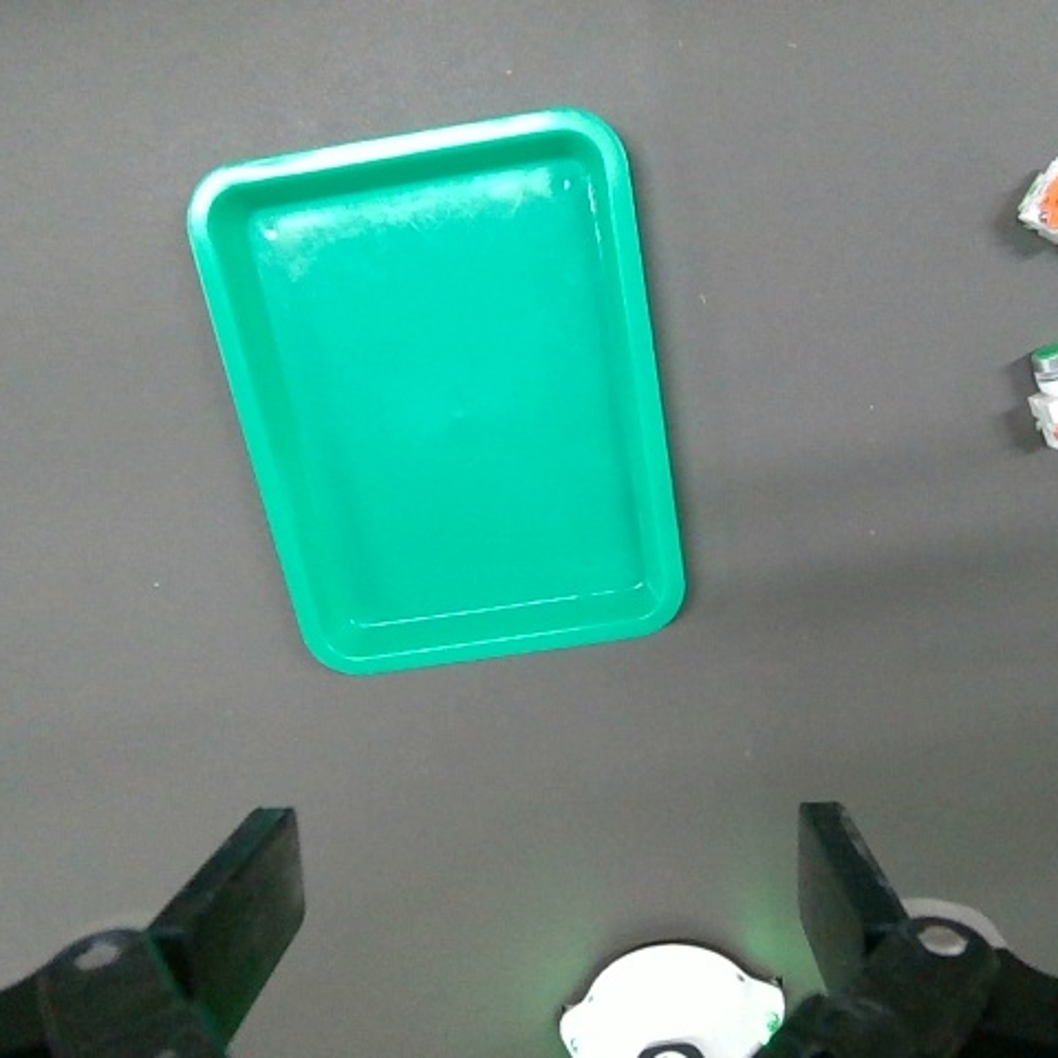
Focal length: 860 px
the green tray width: 26 cm.
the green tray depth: 54 cm.
